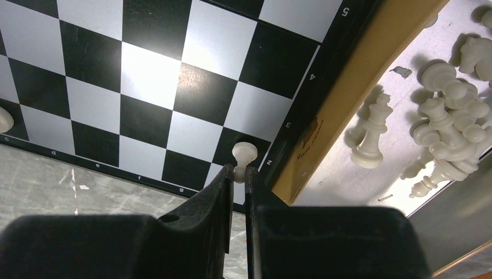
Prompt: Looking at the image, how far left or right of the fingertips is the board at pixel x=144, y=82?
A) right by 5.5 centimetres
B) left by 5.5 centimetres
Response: B

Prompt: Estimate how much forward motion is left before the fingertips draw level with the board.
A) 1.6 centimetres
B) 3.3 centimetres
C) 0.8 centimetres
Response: B

